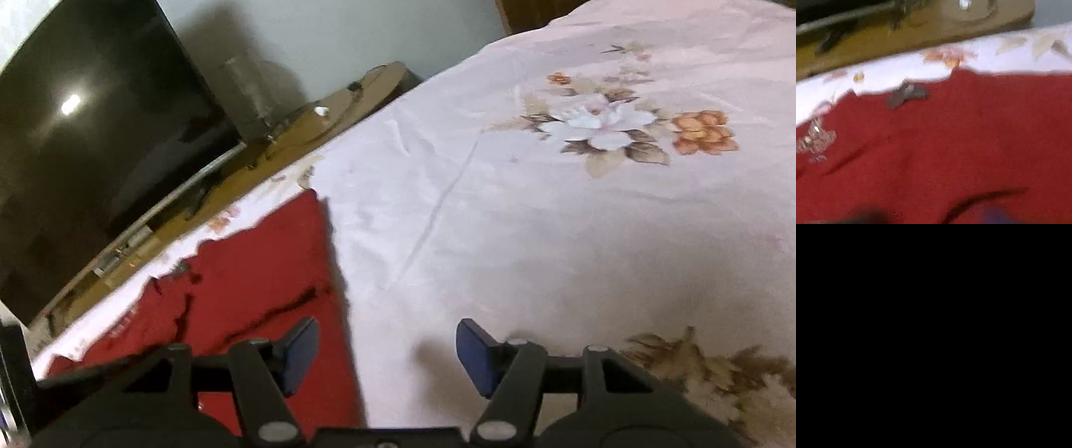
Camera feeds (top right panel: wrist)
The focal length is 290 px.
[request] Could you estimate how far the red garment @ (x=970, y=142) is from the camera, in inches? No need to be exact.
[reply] 9in.
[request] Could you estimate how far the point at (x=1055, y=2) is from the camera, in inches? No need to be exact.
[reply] 44in.
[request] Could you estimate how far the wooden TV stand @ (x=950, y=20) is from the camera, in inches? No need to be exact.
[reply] 30in.
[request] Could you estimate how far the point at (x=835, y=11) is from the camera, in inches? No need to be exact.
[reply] 28in.
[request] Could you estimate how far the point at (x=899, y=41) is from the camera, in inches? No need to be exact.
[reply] 26in.
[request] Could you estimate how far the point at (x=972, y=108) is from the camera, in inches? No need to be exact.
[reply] 10in.
